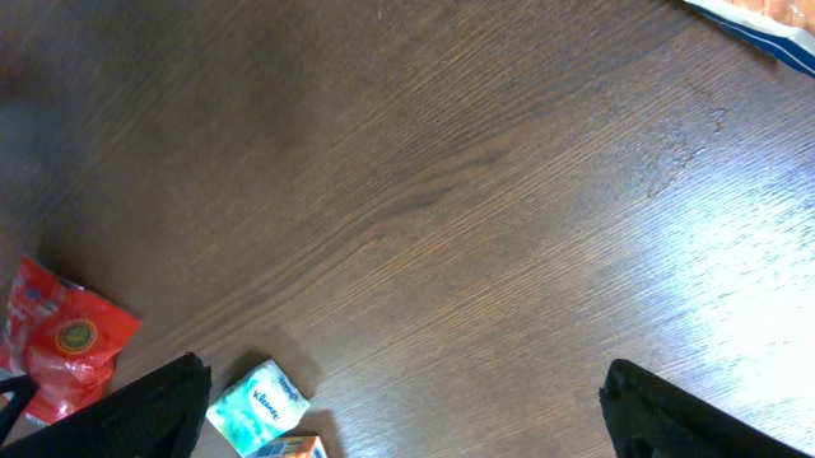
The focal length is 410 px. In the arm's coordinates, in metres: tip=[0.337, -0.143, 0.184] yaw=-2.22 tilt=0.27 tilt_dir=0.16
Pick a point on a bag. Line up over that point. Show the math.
Bag: pixel (66, 332)
Spot straight below the gripper: (461, 212)
Error right in the picture ≈ -0.321 m
Error up in the picture ≈ -0.113 m
Picture right, in the arm's axes = (cos(yaw), sin(yaw)) = (cos(-2.22), sin(-2.22)) = (-0.605, -0.797)
Picture up, in the arm's axes = (-sin(yaw), cos(yaw)) = (0.797, -0.605)
Move = error right · picture right + error up · picture up = -0.321 · (-0.605, -0.797) + (-0.113) · (0.797, -0.605) = (0.104, 0.324) m
New position = tip + move = (0.337, -0.143) + (0.104, 0.324) = (0.441, 0.181) m
Length of the move = √(0.104² + 0.324²) = 0.340 m
Lined up to begin with (within 0.02 m)? 0.340 ≥ 0.02, so no
